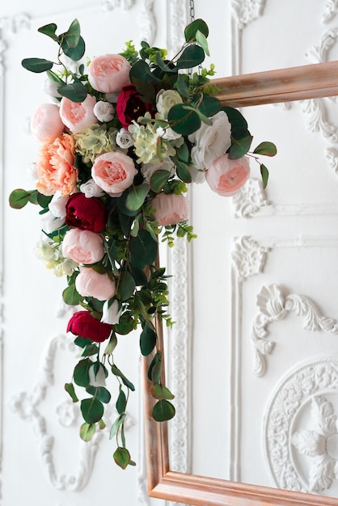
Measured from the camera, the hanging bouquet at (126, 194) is 55.8 inches away.
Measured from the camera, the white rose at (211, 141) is 54.2 inches away.
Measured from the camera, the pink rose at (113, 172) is 54.8 inches away.
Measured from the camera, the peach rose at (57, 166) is 56.5 inches away.
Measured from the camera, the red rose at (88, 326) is 57.1 inches away.
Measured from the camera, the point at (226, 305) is 69.7 inches away.
